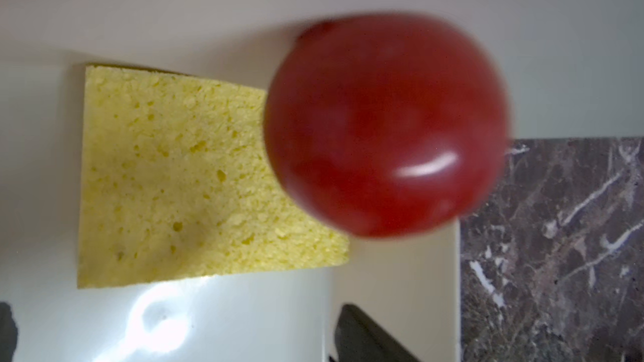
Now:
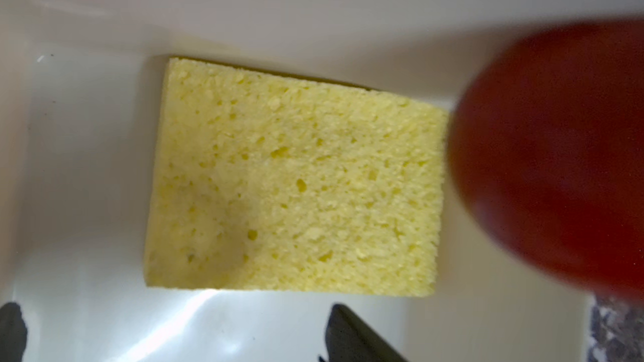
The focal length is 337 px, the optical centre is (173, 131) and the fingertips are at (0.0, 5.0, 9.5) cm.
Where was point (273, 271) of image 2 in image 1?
[201, 259]
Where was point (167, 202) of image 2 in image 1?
[93, 204]
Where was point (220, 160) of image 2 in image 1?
[142, 159]
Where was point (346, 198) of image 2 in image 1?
[263, 183]
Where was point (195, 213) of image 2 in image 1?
[121, 212]
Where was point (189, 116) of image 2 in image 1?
[108, 120]
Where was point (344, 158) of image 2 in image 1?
[258, 147]
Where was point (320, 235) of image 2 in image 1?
[242, 220]
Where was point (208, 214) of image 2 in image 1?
[133, 212]
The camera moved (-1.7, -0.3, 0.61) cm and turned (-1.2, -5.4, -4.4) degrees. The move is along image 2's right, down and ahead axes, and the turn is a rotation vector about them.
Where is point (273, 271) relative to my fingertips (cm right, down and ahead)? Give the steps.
Same point in image 1: (201, 259)
Lens distortion: small
Without the rotation = (201, 259) rotated by (1.2, 5.4, 4.4) degrees = (223, 255)
Disparity in x = 223 − 273 = -50 px
Pixels from centre = 223 − 173 = 50 px
Depth = (focal length × move right − pixels from centre × move ahead) / disparity = (337 × (-1.7) − 50 × 0.61) / (-50) = (-572.9 − 30.5) / (-50) = -603.4 / (-50) = 12.1 cm
Right of the camera ≈ 3.6 cm
Down from the camera ≈ 4.7 cm
From the fingertips = (right, down, depth) − fingertips = (3.6, 4.7, 12.1) − (0.0, 5.0, 9.5) = (3.6, -0.3, 2.6) cm
Would the fingertips close on that exact spot? no
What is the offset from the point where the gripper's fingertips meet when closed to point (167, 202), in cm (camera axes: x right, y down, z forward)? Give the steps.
Same point in image 1: (93, 204)
Lens distortion: small
Without the rotation = (93, 204) rotated by (1.2, 5.4, 4.4) degrees = (121, 190)
Disparity in x = 121 − 167 = -46 px
Pixels from centre = 121 − 173 = -52 px
Depth = (focal length × move right − pixels from centre × move ahead) / disparity = (337 × (-1.7) − (-52) × 0.61) / (-46) = (-572.9 − (-31.72)) / (-46) = -541.18 / (-46) = 11.8 cm
Right of the camera ≈ -0.2 cm
Down from the camera ≈ 2.3 cm
From the fingertips = (right, down, depth) − fingertips = (-0.2, 2.3, 11.8) − (0.0, 5.0, 9.5) = (-0.2, -2.7, 2.3) cm
Would the fingertips close on that exact spot? no
